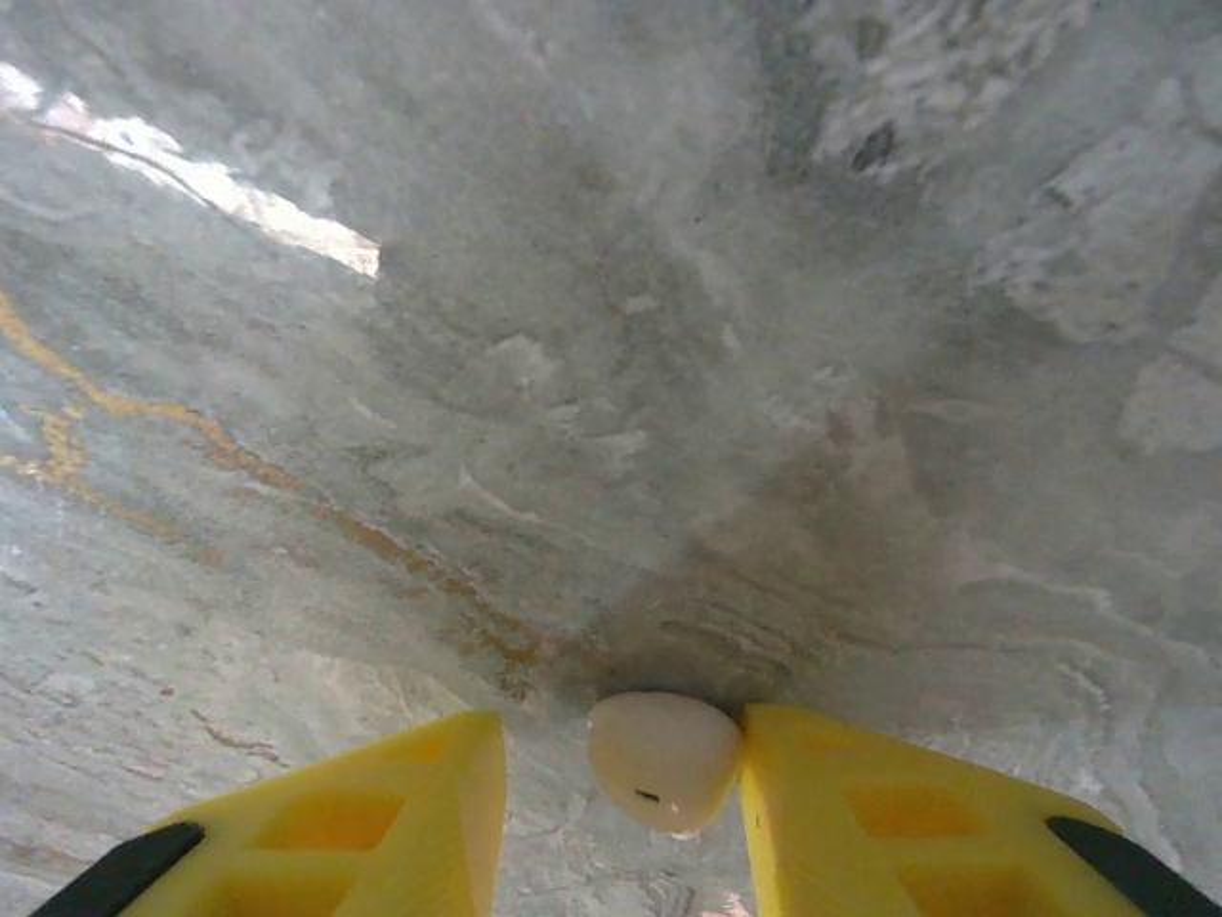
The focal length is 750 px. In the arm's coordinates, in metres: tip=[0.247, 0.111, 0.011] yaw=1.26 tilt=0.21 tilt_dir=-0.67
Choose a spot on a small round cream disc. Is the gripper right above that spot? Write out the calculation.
Small round cream disc: pixel (663, 749)
Spot straight below the gripper: (622, 741)
Error right in the picture ≈ 0.005 m
Error up in the picture ≈ 0.008 m
Picture right, in the arm's axes = (cos(yaw), sin(yaw)) = (cos(1.26), sin(1.26)) = (0.306, 0.952)
Picture up, in the arm's axes = (-sin(yaw), cos(yaw)) = (-0.952, 0.306)
Move = error right × picture right + error up × picture up = 0.005 × (0.306, 0.952) + 0.008 × (-0.952, 0.306) = (-0.006, 0.007) m
Target = tip + move = (0.247, 0.111) + (-0.006, 0.007) = (0.241, 0.118) m
Length of the move = √((-0.006)² + 0.007²) = 0.009 m
Lined up (within 0.02 m)? 0.009 < 0.02, so yes
